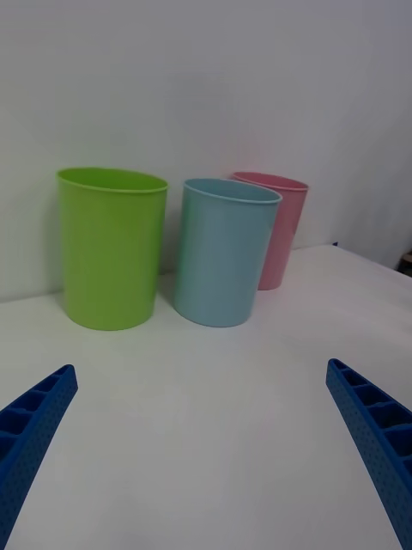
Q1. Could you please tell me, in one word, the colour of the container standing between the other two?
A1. Blue

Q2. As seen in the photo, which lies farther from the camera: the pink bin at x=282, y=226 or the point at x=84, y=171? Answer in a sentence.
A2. That would be the pink bin at x=282, y=226.

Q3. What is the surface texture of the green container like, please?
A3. Smooth and plain

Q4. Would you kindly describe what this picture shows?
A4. Three open-topped containers, one green, one light blue and one pink, stand on a white surface near a pale wall, with the blue fingers of a gripper visible at the lower edges.

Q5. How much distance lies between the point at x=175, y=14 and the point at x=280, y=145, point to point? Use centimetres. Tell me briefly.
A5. ~34.0 centimeters

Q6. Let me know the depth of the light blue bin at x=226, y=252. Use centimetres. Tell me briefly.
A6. Roughly 49.4 centimeters from the viewpoint.

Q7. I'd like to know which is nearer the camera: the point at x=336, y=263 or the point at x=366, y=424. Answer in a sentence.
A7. The closer one is the point at x=366, y=424.

